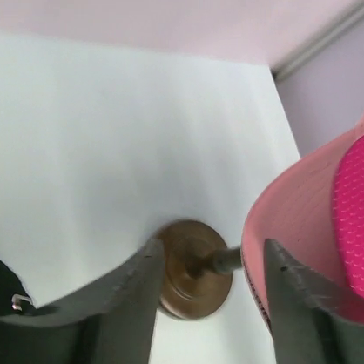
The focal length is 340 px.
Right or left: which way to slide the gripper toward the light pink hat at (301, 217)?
Right

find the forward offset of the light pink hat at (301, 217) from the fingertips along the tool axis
About 20 mm

